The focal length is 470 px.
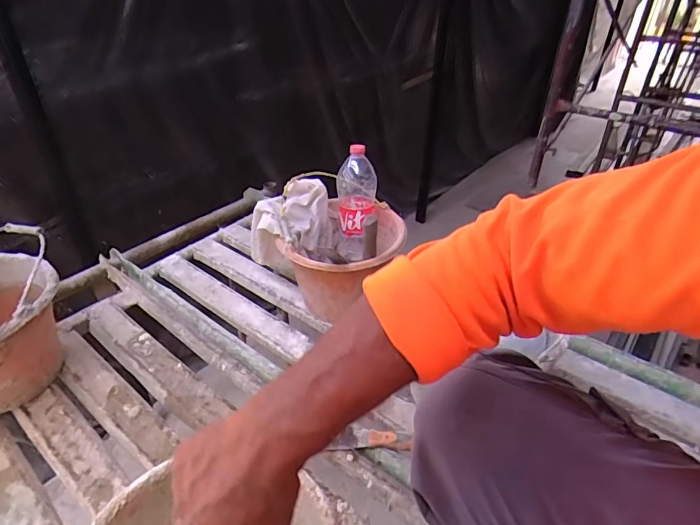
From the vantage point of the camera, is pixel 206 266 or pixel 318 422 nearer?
pixel 318 422

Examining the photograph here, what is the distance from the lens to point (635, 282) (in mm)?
259

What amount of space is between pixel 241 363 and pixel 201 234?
24.72 inches

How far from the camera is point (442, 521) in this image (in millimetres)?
416

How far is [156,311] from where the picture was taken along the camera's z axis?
1.101 metres

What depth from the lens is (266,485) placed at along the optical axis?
0.316 meters

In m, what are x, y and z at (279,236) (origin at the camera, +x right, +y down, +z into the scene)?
(-0.147, -0.054, 0.974)

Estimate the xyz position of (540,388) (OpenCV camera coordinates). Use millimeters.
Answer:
(166, 111, 409)

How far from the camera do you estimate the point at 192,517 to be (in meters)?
0.325

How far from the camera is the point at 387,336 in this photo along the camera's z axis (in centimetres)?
32.8

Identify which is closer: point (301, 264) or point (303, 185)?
point (301, 264)

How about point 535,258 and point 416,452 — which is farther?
point 416,452

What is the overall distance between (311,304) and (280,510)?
0.720m

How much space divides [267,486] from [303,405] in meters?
0.059

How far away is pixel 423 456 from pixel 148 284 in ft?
3.139

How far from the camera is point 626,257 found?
26.1 cm

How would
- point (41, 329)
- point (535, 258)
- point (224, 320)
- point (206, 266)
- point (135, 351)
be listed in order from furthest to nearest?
point (206, 266) → point (224, 320) → point (135, 351) → point (41, 329) → point (535, 258)

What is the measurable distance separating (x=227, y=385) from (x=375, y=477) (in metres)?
0.343

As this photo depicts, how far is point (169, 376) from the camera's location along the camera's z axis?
92.0 centimetres

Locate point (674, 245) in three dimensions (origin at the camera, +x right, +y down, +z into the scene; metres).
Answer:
(0.168, -0.009, 0.243)

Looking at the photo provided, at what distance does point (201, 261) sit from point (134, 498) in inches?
32.27

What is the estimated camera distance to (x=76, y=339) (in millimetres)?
1004

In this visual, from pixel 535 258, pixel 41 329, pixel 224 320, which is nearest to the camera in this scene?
pixel 535 258
